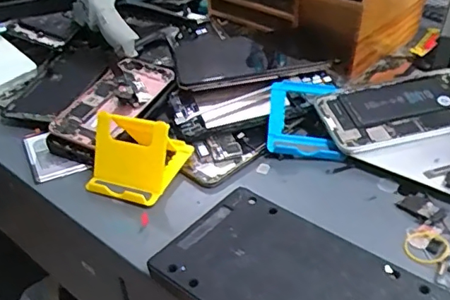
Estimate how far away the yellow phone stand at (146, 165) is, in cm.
44.8
